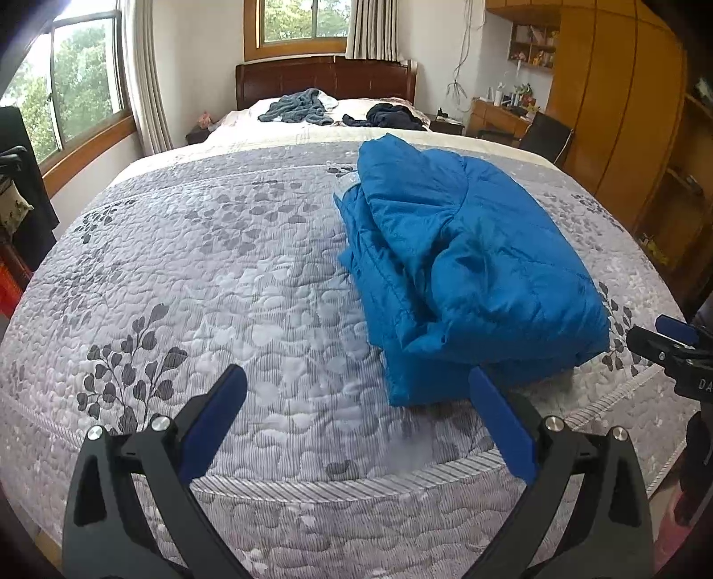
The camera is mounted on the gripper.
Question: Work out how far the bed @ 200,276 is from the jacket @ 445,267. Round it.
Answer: 28 centimeters

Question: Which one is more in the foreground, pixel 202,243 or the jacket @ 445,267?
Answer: the jacket @ 445,267

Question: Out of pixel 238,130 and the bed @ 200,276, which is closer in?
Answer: the bed @ 200,276

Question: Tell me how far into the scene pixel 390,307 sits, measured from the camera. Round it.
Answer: 17 centimeters

